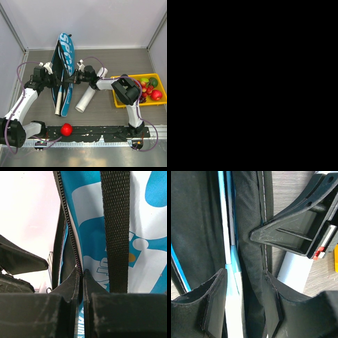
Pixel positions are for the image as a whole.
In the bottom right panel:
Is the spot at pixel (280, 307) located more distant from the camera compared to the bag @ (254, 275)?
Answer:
no
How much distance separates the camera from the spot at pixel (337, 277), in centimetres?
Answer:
48.8 cm
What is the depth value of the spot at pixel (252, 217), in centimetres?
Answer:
17.4 cm
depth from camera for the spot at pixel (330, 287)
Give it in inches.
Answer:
18.8 in
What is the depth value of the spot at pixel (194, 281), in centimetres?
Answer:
25.0 cm
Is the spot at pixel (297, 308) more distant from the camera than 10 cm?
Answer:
no
